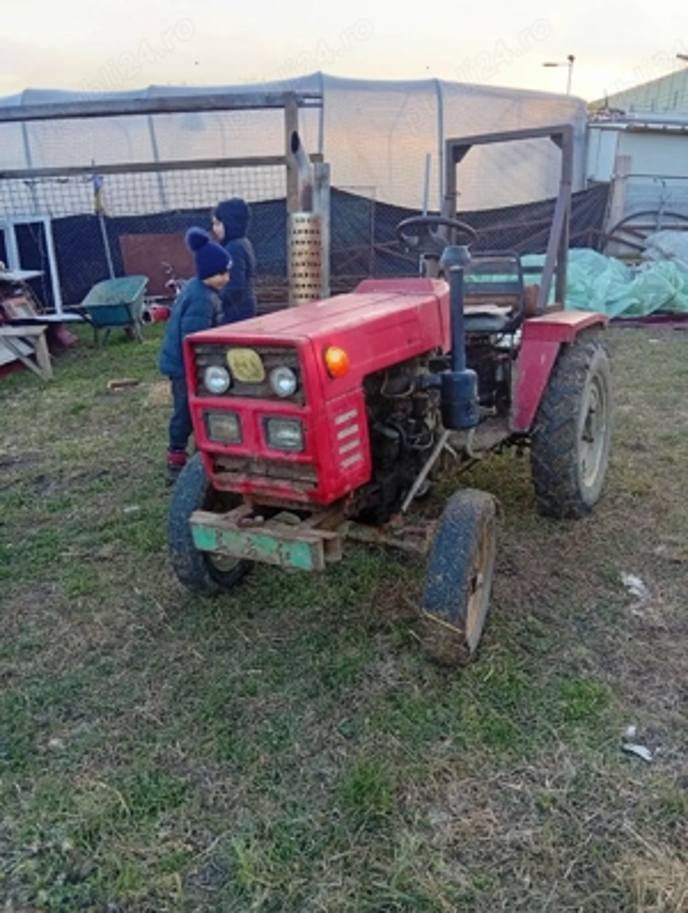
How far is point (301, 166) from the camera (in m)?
2.546
